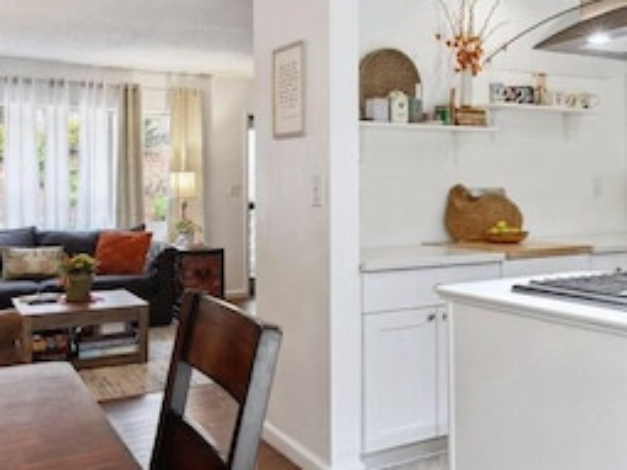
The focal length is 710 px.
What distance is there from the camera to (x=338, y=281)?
109 inches

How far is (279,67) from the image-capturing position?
3.08 m

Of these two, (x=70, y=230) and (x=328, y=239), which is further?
(x=70, y=230)

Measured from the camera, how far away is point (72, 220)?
697 centimetres

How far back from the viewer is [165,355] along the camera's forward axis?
508cm

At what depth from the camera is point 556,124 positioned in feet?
12.8

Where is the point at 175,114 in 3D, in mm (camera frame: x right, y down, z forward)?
(-1389, -1258, 7336)

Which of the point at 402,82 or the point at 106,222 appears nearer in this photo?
the point at 402,82

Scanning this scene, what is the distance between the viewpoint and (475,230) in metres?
3.56

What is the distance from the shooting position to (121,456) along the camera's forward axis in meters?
1.15

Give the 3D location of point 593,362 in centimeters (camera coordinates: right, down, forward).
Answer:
(63, 28, 157)

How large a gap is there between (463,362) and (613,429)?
1.62 feet

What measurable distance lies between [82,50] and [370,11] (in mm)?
3687

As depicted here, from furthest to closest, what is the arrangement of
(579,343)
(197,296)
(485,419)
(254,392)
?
1. (485,419)
2. (579,343)
3. (197,296)
4. (254,392)

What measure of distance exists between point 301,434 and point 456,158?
1.55 metres

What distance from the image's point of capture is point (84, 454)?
1.15 m

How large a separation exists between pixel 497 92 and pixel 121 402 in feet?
8.57

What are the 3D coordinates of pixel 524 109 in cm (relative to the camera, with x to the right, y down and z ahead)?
(115, -68, 372)

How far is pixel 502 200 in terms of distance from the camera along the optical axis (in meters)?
3.65

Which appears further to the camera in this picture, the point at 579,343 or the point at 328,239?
the point at 328,239

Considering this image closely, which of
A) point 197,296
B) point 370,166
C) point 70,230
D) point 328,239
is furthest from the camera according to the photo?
point 70,230

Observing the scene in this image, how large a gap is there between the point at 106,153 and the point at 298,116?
4.59 m

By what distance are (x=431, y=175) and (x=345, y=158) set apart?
2.98 ft
